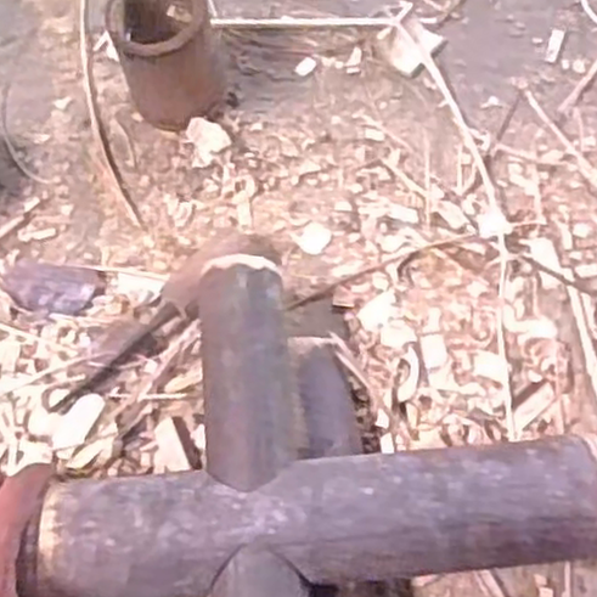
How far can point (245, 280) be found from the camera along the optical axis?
0.612 meters

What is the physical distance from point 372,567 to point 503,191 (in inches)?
13.97

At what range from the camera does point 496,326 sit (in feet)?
2.357

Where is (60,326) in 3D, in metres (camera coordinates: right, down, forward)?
(-0.197, 0.023, 0.708)

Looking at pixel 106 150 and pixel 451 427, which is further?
pixel 106 150

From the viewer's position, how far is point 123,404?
2.224 ft

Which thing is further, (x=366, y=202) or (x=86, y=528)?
(x=366, y=202)

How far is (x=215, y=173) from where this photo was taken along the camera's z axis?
0.760 m

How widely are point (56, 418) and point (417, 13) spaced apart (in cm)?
50.4

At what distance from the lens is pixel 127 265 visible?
2.401ft

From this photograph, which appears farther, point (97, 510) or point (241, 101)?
point (241, 101)

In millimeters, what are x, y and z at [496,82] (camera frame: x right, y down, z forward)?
(186, -205, 818)

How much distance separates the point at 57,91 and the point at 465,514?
20.63 inches

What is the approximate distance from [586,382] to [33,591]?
1.444ft

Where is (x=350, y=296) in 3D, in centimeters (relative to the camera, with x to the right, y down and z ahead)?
(4.3, -0.3, 72.2)

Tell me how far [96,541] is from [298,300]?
26.0 cm

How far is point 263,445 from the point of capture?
581 mm

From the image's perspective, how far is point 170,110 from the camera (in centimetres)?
72.7

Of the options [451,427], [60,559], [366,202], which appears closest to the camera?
[60,559]

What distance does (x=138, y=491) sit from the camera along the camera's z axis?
22.05 inches

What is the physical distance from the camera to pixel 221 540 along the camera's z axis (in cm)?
54.5

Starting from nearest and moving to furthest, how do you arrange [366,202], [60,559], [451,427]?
[60,559] < [451,427] < [366,202]

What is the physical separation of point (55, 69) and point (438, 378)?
45.4 cm
